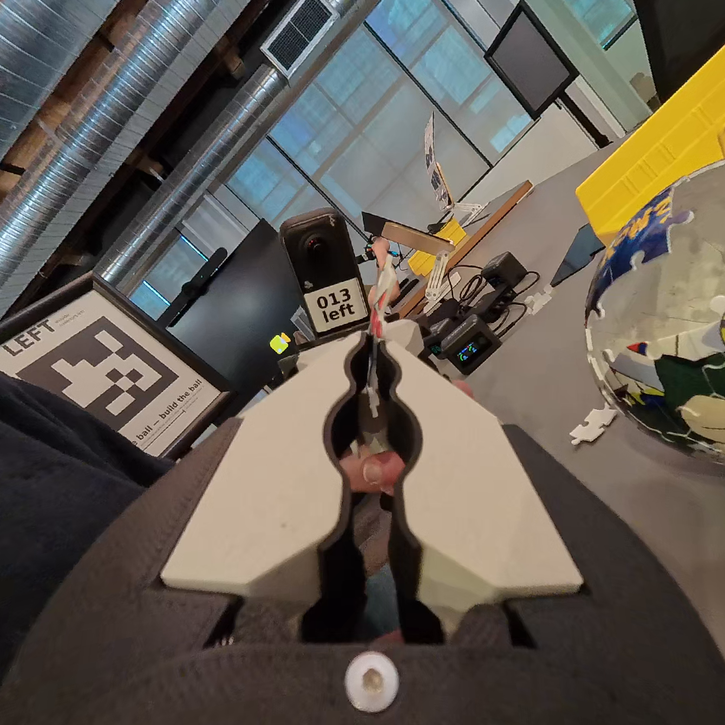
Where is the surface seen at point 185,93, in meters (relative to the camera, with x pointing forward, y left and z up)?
(3.822, 1.482, 2.257)

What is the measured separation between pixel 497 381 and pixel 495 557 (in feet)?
1.642

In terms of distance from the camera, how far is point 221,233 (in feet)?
15.785

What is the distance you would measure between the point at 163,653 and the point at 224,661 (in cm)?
1.0

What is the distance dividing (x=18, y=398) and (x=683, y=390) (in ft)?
1.336

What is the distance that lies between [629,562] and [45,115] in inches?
169.26

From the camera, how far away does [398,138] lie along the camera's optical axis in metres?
4.970

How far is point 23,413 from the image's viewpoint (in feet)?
1.023

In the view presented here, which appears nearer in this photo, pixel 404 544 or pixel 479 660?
pixel 479 660

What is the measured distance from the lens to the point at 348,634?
1.001ft

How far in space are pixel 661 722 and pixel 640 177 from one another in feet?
1.838

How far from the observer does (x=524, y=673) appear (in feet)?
0.159

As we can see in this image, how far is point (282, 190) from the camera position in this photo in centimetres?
507.1

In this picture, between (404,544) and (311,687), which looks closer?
(311,687)

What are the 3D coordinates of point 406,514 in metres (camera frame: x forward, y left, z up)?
(0.073, -0.008, -0.026)

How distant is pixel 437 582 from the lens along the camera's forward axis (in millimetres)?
67

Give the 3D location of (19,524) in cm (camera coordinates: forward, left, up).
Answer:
(22.1, 17.4, -8.2)

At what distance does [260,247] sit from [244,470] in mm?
3841

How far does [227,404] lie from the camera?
2.465 ft

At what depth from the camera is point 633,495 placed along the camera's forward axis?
24.9cm
